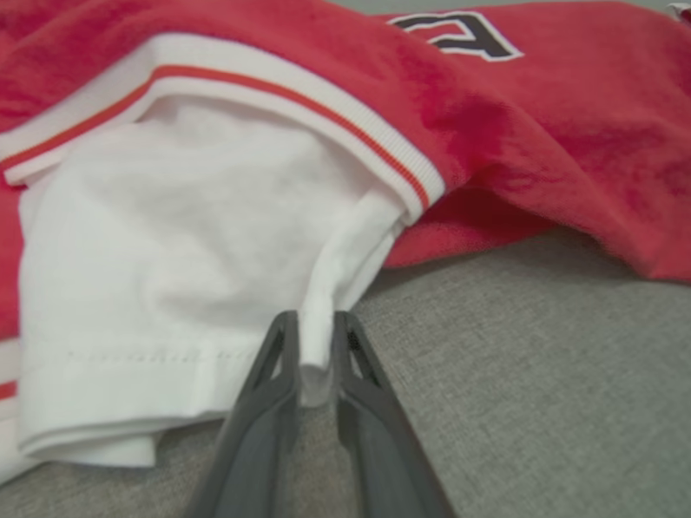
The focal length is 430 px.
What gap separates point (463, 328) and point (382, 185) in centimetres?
5.6

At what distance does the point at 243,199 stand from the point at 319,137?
2.5cm

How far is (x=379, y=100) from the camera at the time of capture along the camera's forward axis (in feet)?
0.382

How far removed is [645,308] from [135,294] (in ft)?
0.565

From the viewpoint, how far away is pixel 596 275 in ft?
0.542

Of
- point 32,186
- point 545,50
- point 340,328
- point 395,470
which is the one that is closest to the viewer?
point 395,470

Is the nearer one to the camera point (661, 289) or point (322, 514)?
point (322, 514)

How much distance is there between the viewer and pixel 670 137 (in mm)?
147

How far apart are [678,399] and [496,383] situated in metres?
0.064

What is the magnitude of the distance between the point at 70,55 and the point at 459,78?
115mm

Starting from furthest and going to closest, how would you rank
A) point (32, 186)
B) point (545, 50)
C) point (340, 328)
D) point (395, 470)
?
point (545, 50) → point (32, 186) → point (340, 328) → point (395, 470)

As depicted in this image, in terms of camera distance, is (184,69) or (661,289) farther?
(661,289)

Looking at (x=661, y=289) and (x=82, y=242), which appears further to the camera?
(x=661, y=289)

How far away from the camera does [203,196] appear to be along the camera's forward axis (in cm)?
10.4

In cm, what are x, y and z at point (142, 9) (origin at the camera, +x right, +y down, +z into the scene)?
(-5.8, -7.1, 12.3)

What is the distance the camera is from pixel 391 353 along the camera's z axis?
128mm

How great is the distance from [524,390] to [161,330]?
0.344 feet

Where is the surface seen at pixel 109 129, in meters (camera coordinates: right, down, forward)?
(-0.068, -0.037, 0.122)

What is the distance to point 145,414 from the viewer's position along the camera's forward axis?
8.7 cm

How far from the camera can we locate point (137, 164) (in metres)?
0.106

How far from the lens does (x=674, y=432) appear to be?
129 mm

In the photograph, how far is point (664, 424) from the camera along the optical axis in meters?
0.130

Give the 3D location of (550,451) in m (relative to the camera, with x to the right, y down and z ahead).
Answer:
(0.058, 0.055, 0.118)
